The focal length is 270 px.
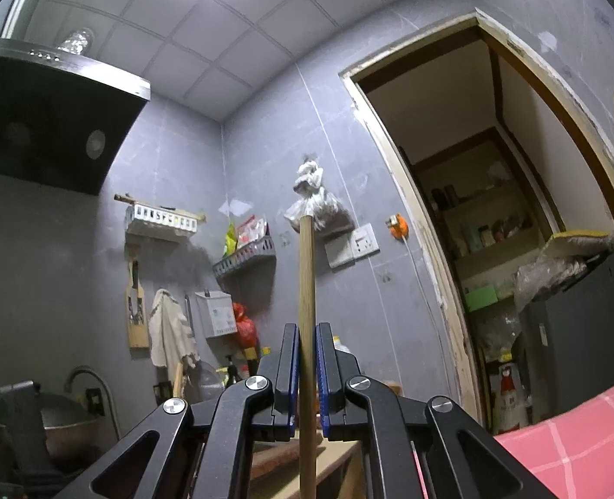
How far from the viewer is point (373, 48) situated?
890 millimetres

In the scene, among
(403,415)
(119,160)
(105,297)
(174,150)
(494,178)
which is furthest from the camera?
(494,178)

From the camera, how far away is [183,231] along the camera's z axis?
0.854m

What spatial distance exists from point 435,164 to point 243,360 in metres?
1.980

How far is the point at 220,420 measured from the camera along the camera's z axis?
59 millimetres

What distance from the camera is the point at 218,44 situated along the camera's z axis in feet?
3.162

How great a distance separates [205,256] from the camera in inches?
40.18

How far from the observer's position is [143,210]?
72.7cm

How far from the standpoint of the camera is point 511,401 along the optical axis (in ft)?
3.269

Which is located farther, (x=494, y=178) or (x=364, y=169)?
(x=494, y=178)

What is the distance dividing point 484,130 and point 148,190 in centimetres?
227.6

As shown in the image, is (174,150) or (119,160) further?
(174,150)

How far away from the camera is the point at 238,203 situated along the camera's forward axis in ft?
3.899

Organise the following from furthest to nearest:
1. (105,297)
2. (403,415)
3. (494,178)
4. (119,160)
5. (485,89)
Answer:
(494,178) → (485,89) → (119,160) → (105,297) → (403,415)

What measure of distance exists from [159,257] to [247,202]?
46.3 centimetres

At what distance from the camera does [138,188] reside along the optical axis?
860 mm

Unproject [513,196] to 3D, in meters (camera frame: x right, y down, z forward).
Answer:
(1.528, -0.412, 1.514)

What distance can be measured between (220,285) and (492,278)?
69.45 inches

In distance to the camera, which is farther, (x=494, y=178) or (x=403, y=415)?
(x=494, y=178)

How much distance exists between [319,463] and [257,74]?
160.8cm

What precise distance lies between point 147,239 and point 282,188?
0.550m

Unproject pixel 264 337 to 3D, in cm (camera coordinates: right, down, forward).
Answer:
(-16.0, 33.3, 96.4)

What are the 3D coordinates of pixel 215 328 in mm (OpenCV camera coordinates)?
(-315, 269, 849)
